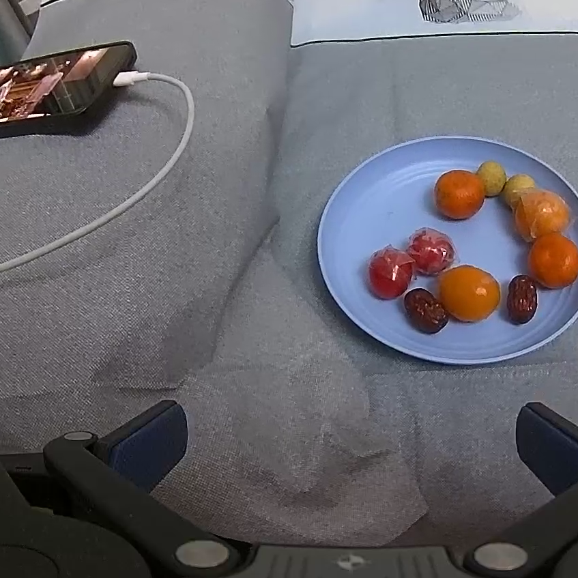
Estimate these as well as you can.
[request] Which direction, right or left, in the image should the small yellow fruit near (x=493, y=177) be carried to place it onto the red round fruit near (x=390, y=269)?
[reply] left
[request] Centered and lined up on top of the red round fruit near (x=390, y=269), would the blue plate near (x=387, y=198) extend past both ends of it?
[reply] yes
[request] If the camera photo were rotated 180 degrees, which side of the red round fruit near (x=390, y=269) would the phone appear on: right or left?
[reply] right
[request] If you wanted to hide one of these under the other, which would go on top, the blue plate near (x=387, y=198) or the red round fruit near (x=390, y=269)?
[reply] the blue plate
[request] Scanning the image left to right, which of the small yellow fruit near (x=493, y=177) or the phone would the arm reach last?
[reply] the small yellow fruit
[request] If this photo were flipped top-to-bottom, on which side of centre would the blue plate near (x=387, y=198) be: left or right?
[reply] right
